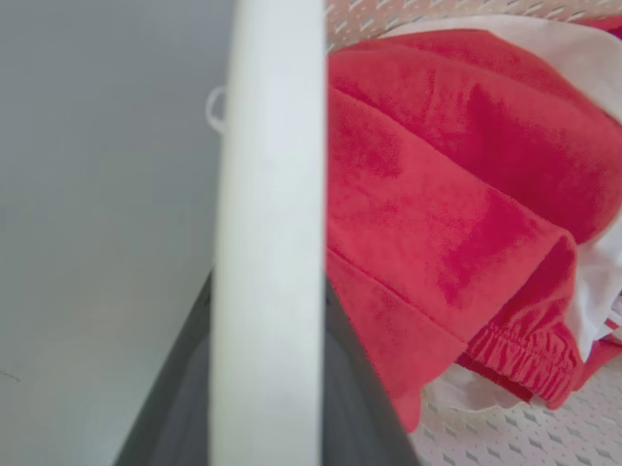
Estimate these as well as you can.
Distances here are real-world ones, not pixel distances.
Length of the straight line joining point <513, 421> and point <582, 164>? Approximately 11.5 centimeters.
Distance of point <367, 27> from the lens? Approximately 14.6 centimeters.
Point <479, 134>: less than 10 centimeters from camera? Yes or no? No.
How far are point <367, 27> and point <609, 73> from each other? Approximately 8.1 centimeters.
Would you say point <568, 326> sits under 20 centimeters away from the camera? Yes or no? Yes.
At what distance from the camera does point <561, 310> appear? Approximately 13.7 centimeters.
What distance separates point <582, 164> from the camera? Approximately 13.2 centimeters.
